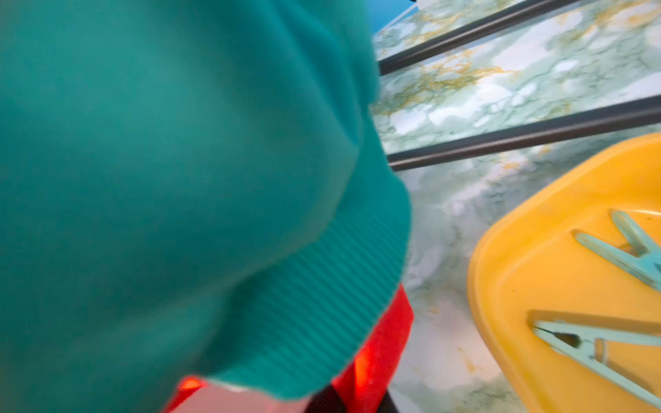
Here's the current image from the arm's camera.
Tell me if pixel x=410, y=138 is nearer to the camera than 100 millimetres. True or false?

false

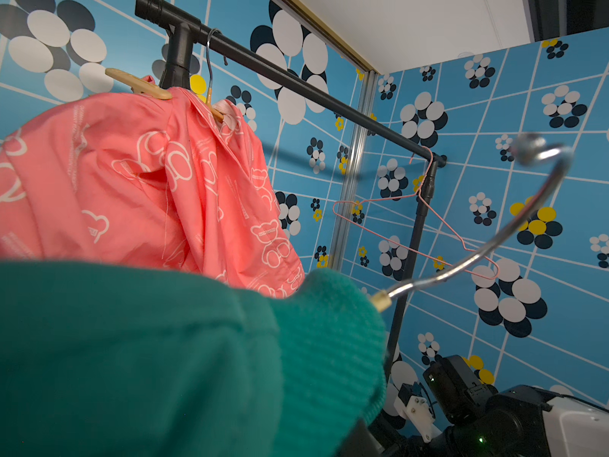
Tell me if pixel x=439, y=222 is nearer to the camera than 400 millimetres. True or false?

false

